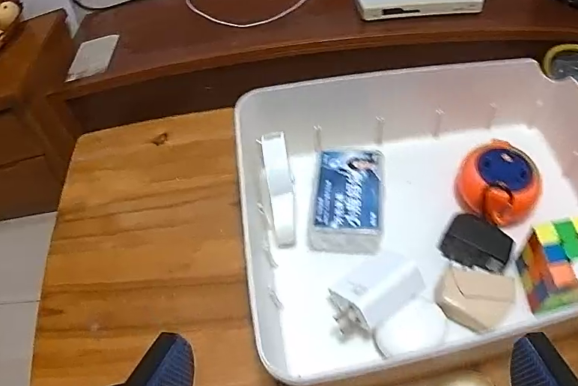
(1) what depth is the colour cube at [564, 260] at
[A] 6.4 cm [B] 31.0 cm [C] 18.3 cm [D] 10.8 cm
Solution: B
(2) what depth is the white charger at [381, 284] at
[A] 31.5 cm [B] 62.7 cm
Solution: A
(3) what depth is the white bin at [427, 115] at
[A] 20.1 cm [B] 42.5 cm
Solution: B
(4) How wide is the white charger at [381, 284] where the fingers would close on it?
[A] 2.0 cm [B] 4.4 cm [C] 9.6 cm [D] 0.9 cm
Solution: B
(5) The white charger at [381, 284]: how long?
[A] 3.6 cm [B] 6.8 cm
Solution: B
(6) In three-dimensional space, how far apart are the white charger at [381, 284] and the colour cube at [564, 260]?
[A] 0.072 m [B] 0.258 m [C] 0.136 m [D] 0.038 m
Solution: C
